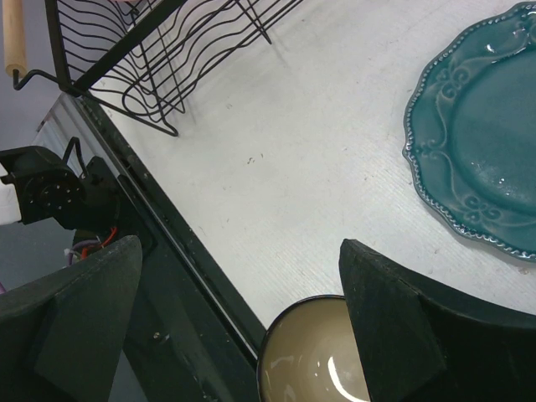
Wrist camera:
Sideways, where's the teal plate at (504, 150) compared to the fingertips? Measure in centimeters. Leave out the unit. Count right as positive.
20.4
Determine if the end effector, advanced 6cm along its pointing direction, would still be short of the teal plate at (504, 150). (Y/N)
Y
